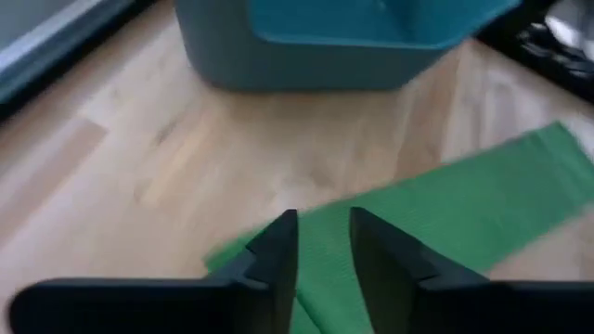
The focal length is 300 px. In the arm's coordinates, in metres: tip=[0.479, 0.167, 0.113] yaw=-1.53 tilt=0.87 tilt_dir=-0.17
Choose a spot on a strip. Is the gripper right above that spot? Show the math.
Strip: at (445, 213)
Going straight down, the gripper lands at: (272, 274)
Error right in the image ≈ 0.157 m
Error up in the image ≈ 0.059 m
Image right, in the arm's axes = (cos(yaw), sin(yaw)) = (cos(-1.53), sin(-1.53)) = (0.041, -0.999)
Image up, in the arm's axes = (-sin(yaw), cos(yaw)) = (0.999, 0.041)
Move = error right × image right + error up × image up = 0.157 × (0.041, -0.999) + 0.059 × (0.999, 0.041) = (0.065, -0.154) m
Target = tip + move = (0.479, 0.167) + (0.065, -0.154) = (0.544, 0.013) m
Length of the move = √(0.065² + (-0.154)²) = 0.167 m
Lined up (within 0.02 m)? 0.167 ≥ 0.02, so no
